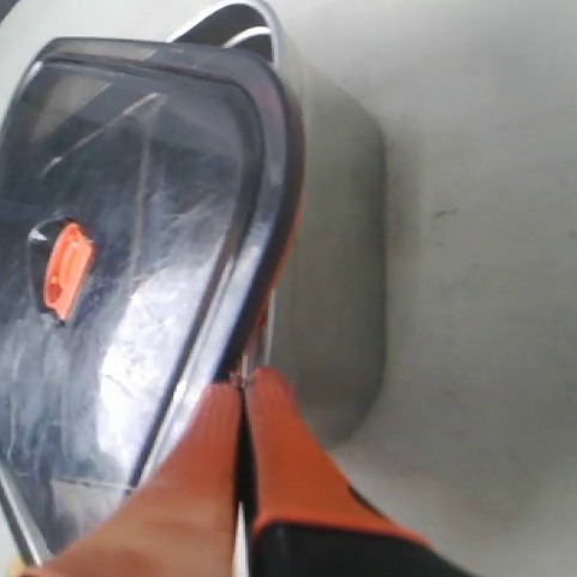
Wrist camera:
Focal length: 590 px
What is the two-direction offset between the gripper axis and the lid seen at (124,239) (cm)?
You'd move 3.3cm to the left and 2.1cm up.
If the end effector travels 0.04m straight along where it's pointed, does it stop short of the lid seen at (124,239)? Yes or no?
yes
